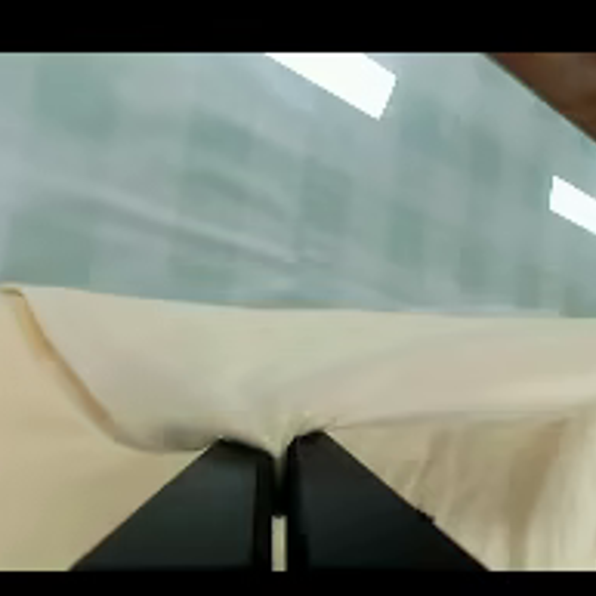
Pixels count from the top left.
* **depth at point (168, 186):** 14 inches
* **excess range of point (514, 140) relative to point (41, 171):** 10 inches
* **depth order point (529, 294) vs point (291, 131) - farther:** point (529, 294)
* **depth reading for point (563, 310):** 24 inches
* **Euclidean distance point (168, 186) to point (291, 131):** 4 inches
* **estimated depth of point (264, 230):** 15 inches
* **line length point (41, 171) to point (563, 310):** 18 inches
